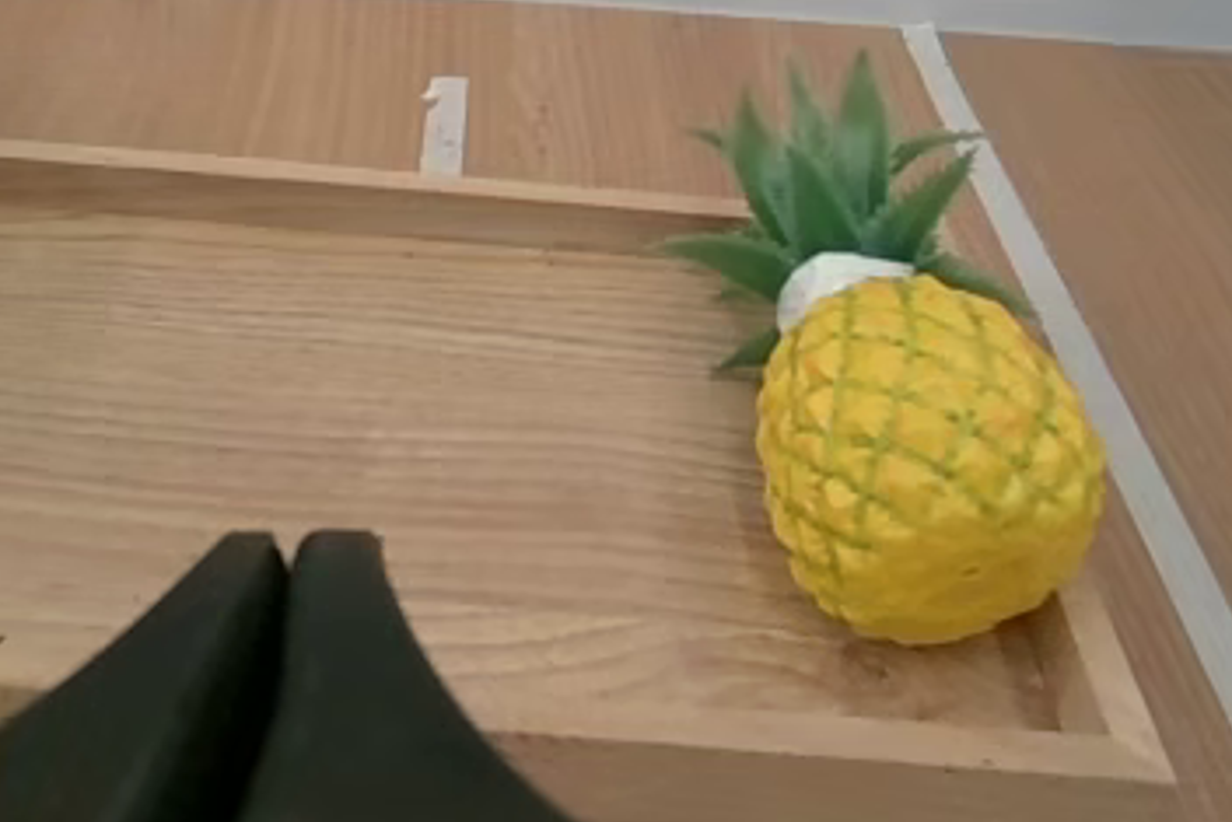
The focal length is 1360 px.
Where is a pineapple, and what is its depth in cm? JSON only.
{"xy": [925, 442], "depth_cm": 22.5}
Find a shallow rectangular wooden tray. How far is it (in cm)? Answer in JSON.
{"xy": [85, 362], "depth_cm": 30.6}
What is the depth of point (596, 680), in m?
0.247
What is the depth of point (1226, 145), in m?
0.428
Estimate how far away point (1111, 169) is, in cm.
41.2
